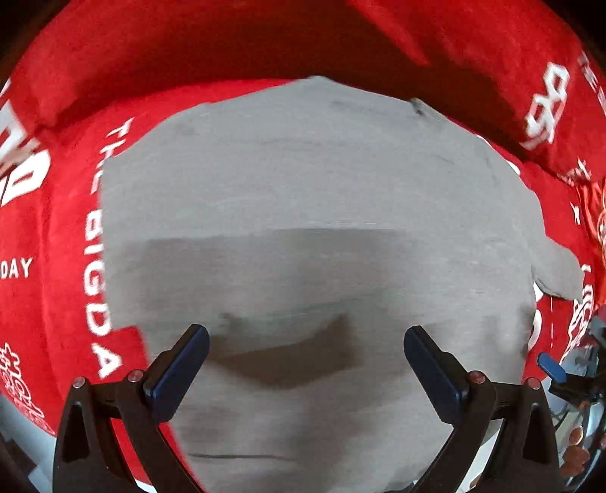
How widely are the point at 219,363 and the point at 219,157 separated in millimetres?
146

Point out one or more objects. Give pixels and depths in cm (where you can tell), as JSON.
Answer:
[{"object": "gray garment", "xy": [311, 212], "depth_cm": 16.0}, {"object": "red blanket", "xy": [68, 235]}]

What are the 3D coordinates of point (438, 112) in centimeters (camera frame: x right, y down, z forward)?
(16.9, -17.5, 21.3)

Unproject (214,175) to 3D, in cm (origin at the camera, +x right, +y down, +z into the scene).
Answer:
(-6.5, -5.8, 15.7)

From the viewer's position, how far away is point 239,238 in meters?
0.150

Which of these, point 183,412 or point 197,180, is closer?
point 183,412

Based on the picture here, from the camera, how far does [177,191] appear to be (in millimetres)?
153

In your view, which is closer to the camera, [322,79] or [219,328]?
[219,328]

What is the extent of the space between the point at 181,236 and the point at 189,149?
75mm

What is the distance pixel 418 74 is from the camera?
0.181 metres

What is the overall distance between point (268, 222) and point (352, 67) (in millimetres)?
203

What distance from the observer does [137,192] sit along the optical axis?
0.499ft

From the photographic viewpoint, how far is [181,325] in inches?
5.22

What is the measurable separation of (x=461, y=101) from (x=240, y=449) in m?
0.422

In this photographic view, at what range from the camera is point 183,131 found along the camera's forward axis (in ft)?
0.544

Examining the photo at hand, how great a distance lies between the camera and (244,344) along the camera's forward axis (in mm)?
133

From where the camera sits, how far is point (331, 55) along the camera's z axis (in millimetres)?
177
